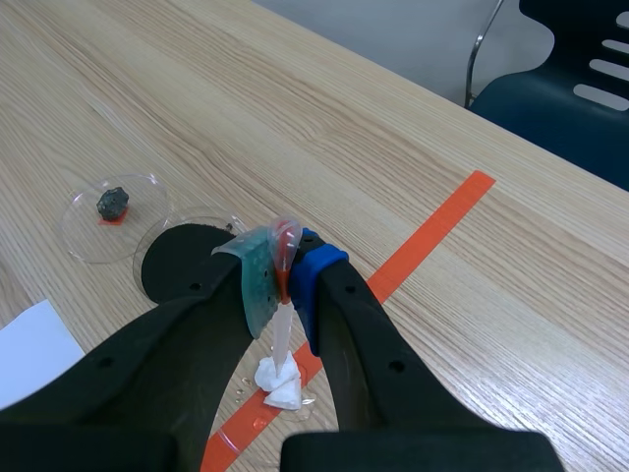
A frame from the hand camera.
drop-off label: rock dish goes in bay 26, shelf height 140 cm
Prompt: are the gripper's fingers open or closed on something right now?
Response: closed on something

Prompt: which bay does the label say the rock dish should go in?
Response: the label says it goes in bay 26.

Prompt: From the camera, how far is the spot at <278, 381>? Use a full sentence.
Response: The spot at <278, 381> is at a depth of 24.0cm.

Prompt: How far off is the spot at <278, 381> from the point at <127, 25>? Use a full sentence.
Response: The direct distance between the point at <127, 25> and the spot at <278, 381> works out to 49.5cm.

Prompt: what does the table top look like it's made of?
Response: it looks like light wood or a wood-effect laminate.

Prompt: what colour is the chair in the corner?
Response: dark blue

